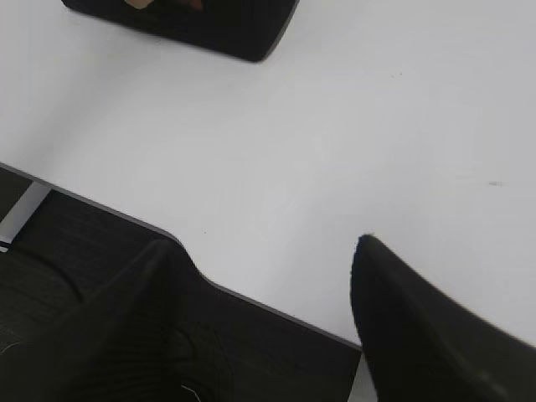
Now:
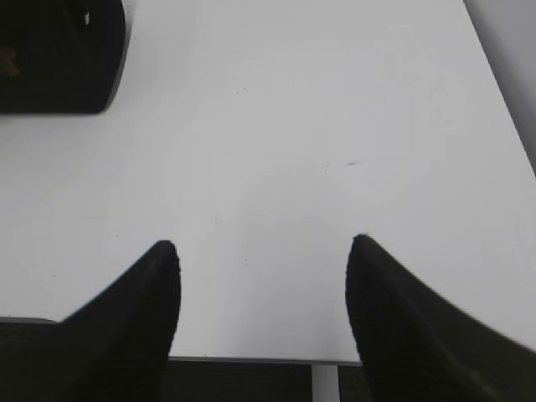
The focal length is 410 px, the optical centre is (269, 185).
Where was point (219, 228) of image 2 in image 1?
[337, 204]
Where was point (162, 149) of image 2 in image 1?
[303, 112]
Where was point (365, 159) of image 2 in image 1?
[511, 183]
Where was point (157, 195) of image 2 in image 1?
[288, 155]
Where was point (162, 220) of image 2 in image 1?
[286, 180]
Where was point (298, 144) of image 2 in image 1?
[441, 146]
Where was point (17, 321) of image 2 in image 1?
[146, 226]
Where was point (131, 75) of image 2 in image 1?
[293, 33]
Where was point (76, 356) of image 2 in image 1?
on the gripper
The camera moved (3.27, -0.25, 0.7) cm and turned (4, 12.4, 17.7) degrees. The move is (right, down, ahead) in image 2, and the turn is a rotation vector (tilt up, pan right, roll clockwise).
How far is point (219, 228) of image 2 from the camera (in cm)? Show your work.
In image 1: (337, 204)
Lens distortion: small
Without the rotation = (337, 204) rotated by (-4, -12.4, -17.7) degrees = (256, 224)
Parallax in x = 256 - 219 = 37 px
Pixels from centre = 256 - 269 = -13 px
Depth = (focal length * move right - pixels from centre * move ahead) / parallax = (410 * 3.27 - (-13) * 0.7) / 37 = (1340.7 - (-9.1)) / 37 = 1349.8 / 37 = 36.5 cm
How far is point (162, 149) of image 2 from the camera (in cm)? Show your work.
In image 1: (303, 112)
Lens distortion: small
Without the rotation = (303, 112) rotated by (-4, -12.4, -17.7) degrees = (196, 147)
Parallax in x = 196 - 162 = 34 px
Pixels from centre = 196 - 269 = -73 px
Depth = (focal length * move right - pixels from centre * move ahead) / parallax = (410 * 3.27 - (-73) * 0.7) / 34 = (1340.7 - (-51.1)) / 34 = 1391.8 / 34 = 40.9 cm
